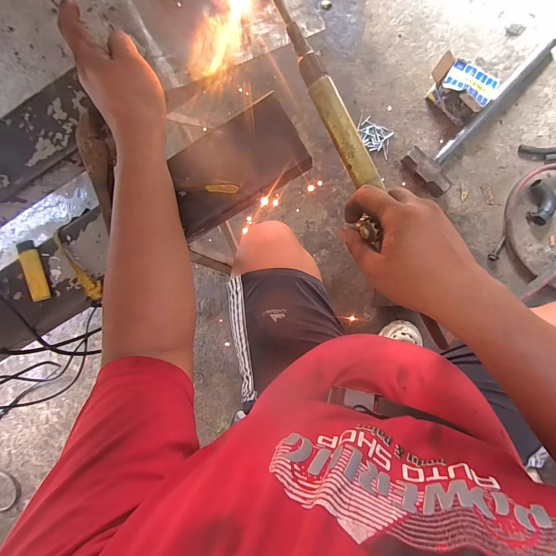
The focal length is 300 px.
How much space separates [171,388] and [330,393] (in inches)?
6.61

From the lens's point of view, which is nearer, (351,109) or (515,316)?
(515,316)

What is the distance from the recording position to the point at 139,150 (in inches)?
13.06

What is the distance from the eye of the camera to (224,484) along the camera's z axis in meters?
0.223

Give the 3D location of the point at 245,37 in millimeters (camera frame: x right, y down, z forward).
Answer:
(-41, -309, 375)

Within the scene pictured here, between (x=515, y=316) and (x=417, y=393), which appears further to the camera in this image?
(x=417, y=393)

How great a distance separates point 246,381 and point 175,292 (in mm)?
267

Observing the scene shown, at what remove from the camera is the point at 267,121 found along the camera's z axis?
0.371 metres

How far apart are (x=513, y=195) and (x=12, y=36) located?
160.8 centimetres

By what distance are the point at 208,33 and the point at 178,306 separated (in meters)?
0.339

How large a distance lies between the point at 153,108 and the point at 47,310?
1.008 feet

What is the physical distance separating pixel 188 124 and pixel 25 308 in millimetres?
518

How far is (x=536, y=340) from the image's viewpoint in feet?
0.789

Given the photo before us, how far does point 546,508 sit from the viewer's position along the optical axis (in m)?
0.213

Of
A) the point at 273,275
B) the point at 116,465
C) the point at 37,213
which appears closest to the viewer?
the point at 116,465

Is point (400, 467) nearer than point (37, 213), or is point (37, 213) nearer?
point (400, 467)

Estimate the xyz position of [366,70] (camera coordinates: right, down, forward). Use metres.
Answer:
(0.250, -0.582, 0.806)

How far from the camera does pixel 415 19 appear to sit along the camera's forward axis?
76.8 centimetres

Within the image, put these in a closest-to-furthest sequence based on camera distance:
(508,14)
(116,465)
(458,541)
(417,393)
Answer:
(458,541) → (116,465) → (417,393) → (508,14)

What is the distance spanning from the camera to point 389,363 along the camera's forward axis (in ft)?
1.222

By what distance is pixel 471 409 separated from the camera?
34.0cm

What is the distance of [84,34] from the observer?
320 mm

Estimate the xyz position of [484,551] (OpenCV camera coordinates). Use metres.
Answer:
(0.125, 0.164, 0.185)
